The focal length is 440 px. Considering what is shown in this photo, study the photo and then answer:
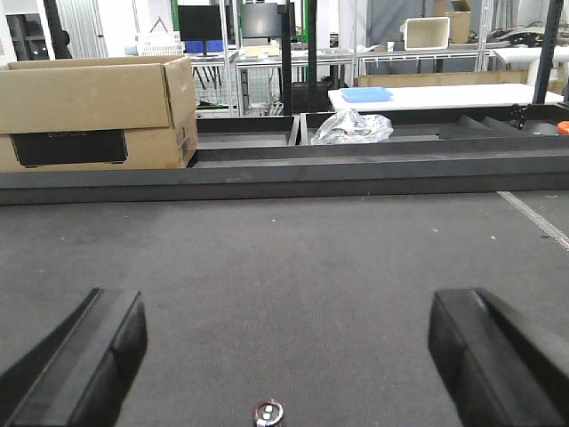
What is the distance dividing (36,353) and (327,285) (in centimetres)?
58.8

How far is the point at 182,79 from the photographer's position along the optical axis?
1.030 m

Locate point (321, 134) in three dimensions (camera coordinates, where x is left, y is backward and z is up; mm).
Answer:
(-138, -1604, 240)

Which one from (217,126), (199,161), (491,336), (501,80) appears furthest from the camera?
(501,80)

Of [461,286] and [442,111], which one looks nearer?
[461,286]

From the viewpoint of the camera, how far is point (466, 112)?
5.717 feet

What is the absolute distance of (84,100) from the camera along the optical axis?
0.928 m

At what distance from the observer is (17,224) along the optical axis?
90.6cm

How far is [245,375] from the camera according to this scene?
19.88 inches

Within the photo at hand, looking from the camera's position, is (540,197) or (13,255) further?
(540,197)

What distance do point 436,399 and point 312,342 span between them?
154 mm

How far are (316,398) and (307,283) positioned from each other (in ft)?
0.691

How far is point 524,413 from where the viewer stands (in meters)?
0.073

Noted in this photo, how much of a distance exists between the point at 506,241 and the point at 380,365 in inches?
14.40

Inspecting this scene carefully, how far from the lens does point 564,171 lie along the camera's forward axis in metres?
0.894

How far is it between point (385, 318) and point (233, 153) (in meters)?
0.717

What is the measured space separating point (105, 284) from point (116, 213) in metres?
0.281

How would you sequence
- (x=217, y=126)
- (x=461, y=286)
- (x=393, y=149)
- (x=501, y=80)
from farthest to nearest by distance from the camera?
(x=501, y=80)
(x=217, y=126)
(x=393, y=149)
(x=461, y=286)

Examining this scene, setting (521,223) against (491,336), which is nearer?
(491,336)

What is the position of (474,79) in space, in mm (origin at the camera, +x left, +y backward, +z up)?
(-1113, -2581, 707)

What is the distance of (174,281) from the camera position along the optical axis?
2.254 feet

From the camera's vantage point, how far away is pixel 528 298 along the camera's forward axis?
0.597 meters

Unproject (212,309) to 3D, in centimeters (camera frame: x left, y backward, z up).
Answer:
(10.0, -61.8, -15.3)
